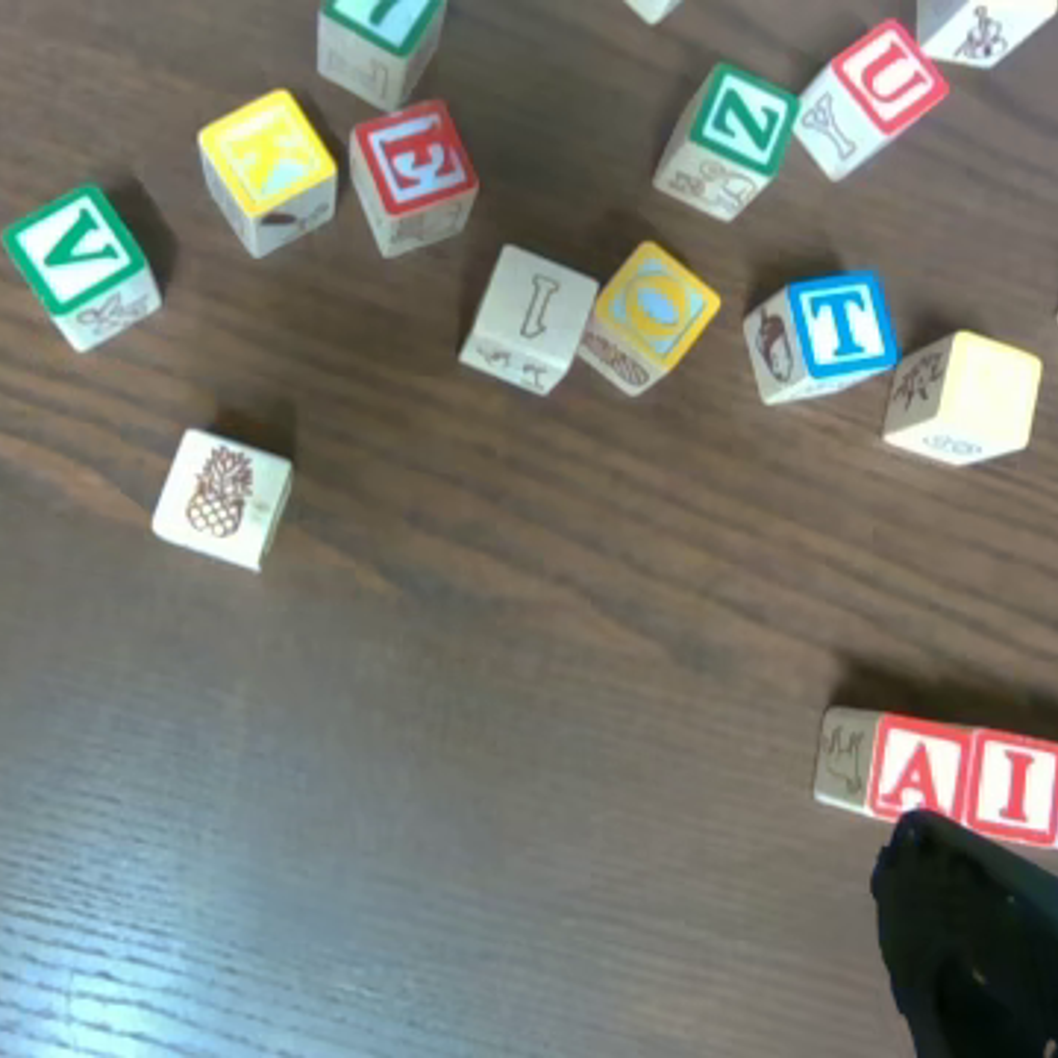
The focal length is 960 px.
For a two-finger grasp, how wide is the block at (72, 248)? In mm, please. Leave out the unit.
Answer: 30
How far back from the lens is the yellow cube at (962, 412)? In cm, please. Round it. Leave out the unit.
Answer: 29
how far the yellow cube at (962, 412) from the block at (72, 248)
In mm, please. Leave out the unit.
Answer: 263
